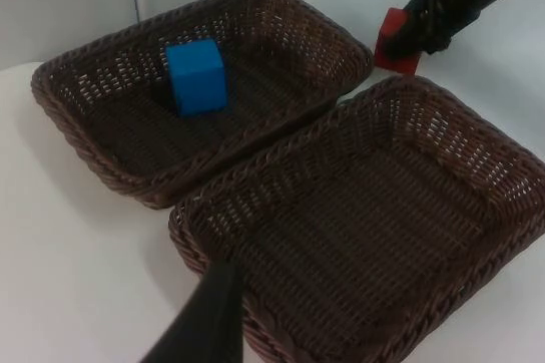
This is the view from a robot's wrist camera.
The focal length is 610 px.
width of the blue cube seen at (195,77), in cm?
About 5.1cm.

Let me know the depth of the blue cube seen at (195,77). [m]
Roughly 0.576m from the viewpoint.

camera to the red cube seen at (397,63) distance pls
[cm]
About 67.4cm.

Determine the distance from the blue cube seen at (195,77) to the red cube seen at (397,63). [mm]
I'd say 233mm.

